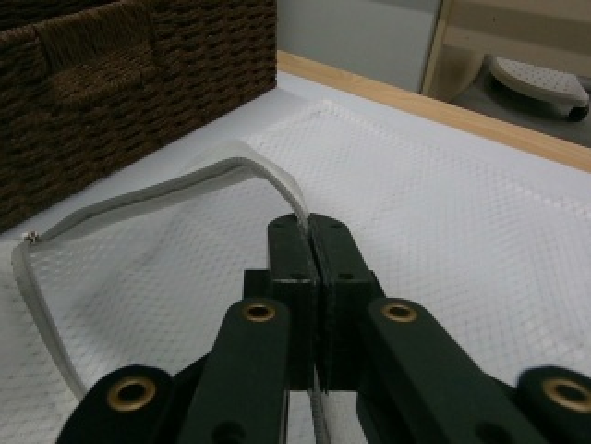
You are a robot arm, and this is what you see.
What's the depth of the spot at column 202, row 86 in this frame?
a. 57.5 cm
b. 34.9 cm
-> b
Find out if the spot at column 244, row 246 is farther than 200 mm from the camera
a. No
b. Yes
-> b
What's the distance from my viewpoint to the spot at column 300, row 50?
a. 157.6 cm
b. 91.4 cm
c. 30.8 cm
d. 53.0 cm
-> a
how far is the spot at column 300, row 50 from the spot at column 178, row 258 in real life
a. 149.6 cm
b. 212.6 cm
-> a
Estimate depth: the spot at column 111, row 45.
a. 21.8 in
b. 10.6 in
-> b
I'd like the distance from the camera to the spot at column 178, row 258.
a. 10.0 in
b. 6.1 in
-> a
